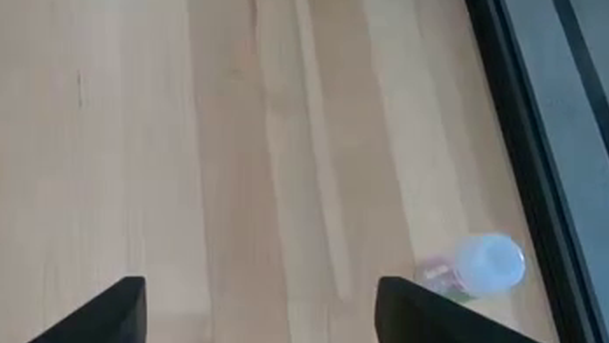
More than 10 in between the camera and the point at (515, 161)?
yes
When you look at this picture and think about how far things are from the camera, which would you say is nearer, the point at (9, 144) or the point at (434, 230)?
point at (9, 144)
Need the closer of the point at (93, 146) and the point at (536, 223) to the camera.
point at (93, 146)
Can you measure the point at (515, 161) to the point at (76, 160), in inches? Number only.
13.0
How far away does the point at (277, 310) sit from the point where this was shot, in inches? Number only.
13.3
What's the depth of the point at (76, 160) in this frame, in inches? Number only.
12.7
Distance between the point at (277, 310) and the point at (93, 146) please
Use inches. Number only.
5.9
